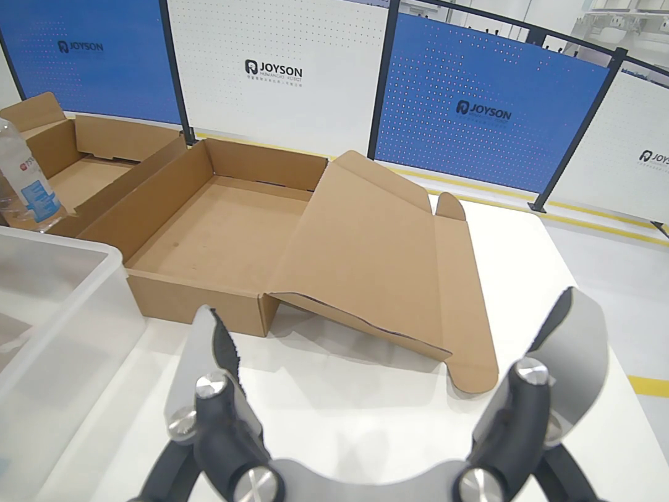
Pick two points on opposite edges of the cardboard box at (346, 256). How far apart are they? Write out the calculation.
Physical size ≈ 48.1 cm
Opposite edges: (119, 202), (480, 288)
Size in pixels = sqrt((480 - 119)^2 + (288 - 202)^2) = 371 px
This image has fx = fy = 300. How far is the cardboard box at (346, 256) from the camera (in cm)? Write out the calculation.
Distance from the camera = focal length * physical size / size in pixels = 300 * 48.1 / 371 = 38.9 cm
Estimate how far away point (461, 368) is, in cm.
32.4
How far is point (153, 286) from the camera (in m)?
0.275
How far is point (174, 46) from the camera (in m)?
1.927
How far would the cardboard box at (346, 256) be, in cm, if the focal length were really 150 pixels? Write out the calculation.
Distance from the camera = focal length * physical size / size in pixels = 150 * 48.1 / 371 = 19.4 cm
